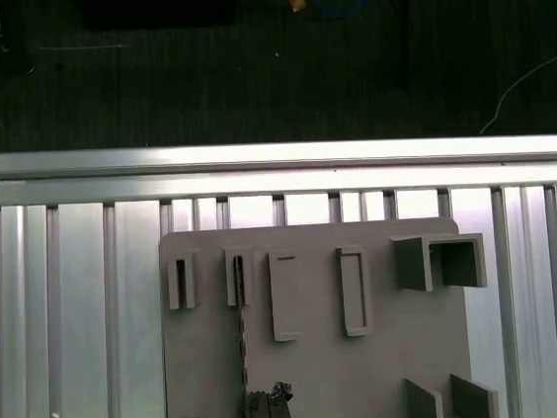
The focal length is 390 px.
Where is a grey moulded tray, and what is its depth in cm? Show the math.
Position in the image: (347, 311)
Edge pixels: (165, 359), (467, 345)
Size in pixels = sqrt((467 - 165)^2 + (359 - 345)^2) = 302 px
Real size ≈ 20.7 cm
Distance from the camera = focal length * real size / size in pixels = 390 * 20.7 / 302 = 26.7 cm
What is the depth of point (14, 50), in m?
1.085
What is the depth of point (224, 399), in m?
0.261
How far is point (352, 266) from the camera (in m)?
0.259
